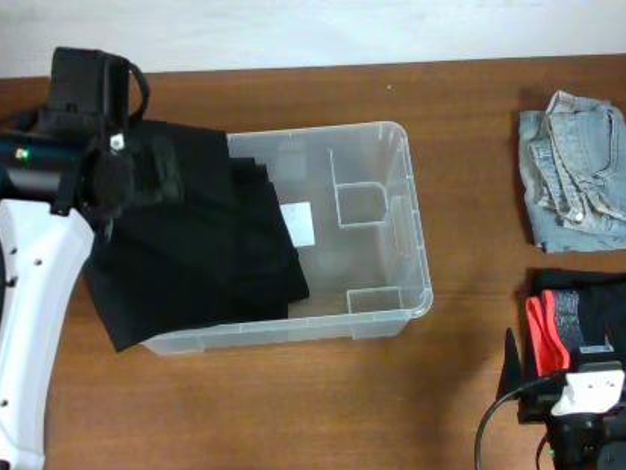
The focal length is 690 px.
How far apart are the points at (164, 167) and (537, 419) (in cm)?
47.4
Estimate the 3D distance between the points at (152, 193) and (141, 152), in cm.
4.0
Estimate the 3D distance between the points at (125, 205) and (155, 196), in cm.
3.0
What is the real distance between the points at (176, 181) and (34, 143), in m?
0.214
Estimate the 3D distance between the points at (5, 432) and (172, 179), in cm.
33.7
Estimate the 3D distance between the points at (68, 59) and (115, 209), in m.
0.171
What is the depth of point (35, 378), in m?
0.449
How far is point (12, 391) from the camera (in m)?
0.427
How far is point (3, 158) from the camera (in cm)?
48.0
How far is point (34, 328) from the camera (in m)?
0.445
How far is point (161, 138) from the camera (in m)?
0.691
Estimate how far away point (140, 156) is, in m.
0.664
